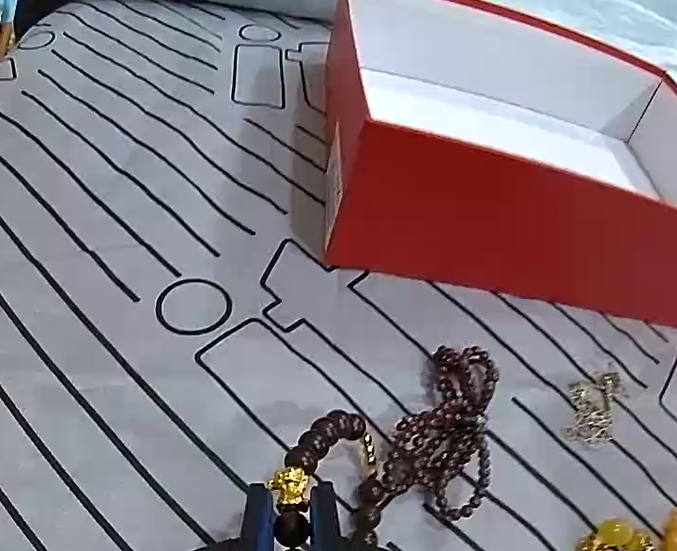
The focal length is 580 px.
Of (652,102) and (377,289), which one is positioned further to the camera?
(652,102)

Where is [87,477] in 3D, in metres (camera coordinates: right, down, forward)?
(-0.071, 0.056, 0.145)

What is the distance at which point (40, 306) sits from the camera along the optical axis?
0.179m

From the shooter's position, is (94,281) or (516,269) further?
(516,269)

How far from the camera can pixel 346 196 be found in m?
0.202

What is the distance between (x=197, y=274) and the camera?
20.5 centimetres

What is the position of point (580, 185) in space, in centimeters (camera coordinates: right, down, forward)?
(8.7, -3.4, 19.3)

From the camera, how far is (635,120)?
369 mm

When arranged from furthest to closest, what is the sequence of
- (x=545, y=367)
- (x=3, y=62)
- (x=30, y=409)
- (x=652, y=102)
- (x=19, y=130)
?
(x=652, y=102)
(x=3, y=62)
(x=19, y=130)
(x=545, y=367)
(x=30, y=409)

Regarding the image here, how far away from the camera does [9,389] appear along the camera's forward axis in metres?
0.156

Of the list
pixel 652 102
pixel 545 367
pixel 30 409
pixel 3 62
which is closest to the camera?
pixel 30 409

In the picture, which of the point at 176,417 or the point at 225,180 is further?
the point at 225,180

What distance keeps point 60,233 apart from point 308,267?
9.7cm

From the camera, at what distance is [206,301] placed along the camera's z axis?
0.649 ft

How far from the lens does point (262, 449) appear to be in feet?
0.544

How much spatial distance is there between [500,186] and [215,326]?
11.0cm

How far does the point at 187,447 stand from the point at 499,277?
0.140m

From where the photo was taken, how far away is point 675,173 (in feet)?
1.071

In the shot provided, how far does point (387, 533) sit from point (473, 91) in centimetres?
29.2

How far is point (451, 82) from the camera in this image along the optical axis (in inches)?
14.03

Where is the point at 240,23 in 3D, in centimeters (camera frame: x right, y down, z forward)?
(-6.2, -17.1, 35.9)

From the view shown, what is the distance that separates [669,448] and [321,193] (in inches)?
7.27

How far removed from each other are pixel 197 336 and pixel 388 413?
0.224 feet
